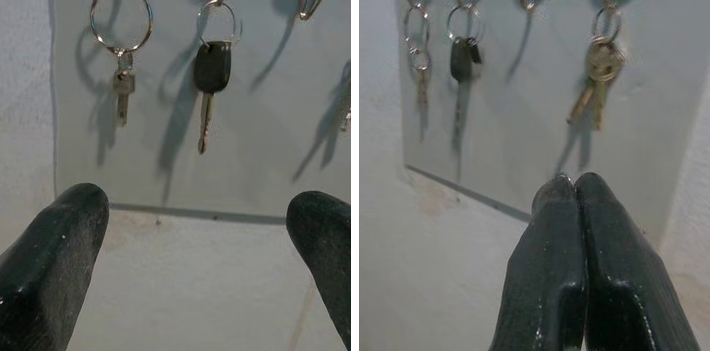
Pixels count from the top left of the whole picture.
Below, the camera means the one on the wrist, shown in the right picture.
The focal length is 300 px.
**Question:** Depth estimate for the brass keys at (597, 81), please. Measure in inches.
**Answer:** 7.5 inches

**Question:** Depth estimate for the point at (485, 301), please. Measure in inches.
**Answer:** 12.7 inches

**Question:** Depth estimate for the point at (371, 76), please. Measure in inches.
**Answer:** 13.4 inches

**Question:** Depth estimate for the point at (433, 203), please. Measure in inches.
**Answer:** 13.0 inches

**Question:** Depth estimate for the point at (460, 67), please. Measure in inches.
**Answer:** 9.9 inches

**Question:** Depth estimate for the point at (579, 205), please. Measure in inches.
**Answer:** 3.1 inches

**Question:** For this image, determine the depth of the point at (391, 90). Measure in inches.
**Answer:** 12.7 inches

